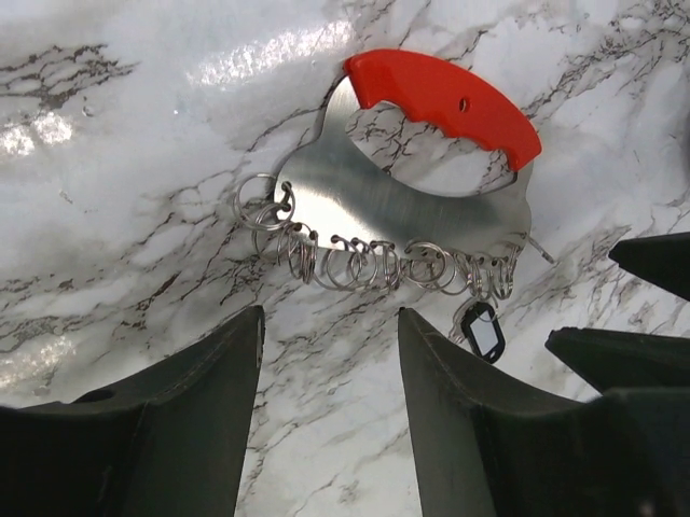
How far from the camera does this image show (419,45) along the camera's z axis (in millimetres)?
180

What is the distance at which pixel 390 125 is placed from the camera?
18.5cm

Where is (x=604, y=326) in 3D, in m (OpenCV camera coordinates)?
(0.190, 0.047, 0.310)

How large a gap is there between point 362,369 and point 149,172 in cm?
13.6

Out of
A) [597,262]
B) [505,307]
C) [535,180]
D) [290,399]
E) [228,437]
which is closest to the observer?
[228,437]

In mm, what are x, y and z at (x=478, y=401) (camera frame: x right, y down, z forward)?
(22, 23, 70)

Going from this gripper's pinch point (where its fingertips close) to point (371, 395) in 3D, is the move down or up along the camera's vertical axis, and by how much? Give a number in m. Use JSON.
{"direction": "down", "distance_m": 0.052}

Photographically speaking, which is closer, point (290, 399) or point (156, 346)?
point (156, 346)

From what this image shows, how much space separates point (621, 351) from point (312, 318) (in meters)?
0.12

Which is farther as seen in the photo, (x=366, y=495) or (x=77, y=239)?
(x=366, y=495)

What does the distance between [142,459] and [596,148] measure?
276 mm

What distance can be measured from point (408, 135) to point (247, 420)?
13.6cm

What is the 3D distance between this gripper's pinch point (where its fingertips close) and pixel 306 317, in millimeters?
48

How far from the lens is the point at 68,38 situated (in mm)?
128

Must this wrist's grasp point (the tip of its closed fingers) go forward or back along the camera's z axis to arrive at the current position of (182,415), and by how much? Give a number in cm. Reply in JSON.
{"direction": "back", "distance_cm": 7.1}

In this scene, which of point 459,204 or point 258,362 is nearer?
point 258,362

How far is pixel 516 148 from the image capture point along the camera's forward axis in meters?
0.21

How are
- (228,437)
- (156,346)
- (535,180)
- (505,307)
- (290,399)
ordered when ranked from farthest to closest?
(505,307) > (535,180) > (290,399) > (156,346) > (228,437)

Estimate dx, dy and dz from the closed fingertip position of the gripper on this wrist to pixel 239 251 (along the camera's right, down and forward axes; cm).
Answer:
(-3.8, -2.4, 2.3)

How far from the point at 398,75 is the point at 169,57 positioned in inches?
3.41

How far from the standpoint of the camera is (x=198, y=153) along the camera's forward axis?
6.07 inches

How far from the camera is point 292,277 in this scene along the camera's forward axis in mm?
186

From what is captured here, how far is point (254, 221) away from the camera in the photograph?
171mm

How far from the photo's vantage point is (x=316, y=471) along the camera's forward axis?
226 mm

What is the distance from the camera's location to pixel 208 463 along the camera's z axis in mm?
93

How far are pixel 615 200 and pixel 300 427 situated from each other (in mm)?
240

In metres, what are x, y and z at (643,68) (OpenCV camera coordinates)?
(0.174, -0.115, 0.246)
